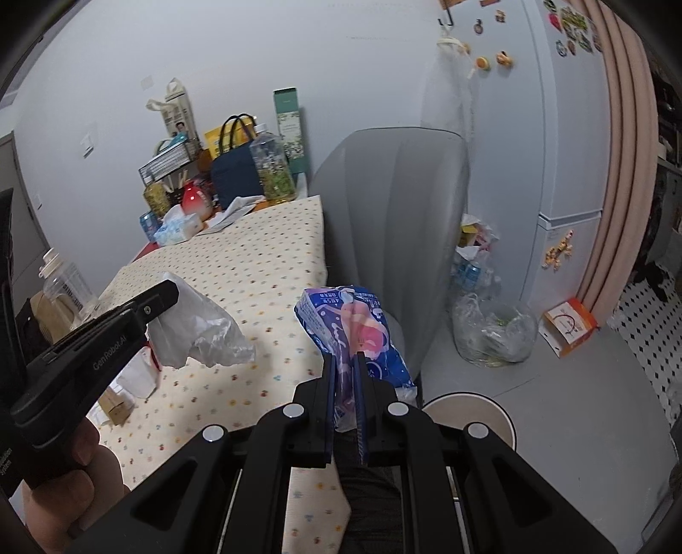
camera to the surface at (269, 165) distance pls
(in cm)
60.7 cm
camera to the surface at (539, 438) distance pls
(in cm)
63.9 cm
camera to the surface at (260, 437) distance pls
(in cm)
6.2 cm
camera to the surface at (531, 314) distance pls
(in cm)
76.1 cm
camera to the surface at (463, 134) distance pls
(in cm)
86.7 cm
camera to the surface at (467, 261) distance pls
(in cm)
96.2 cm
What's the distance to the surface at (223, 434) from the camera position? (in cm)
6.2 cm
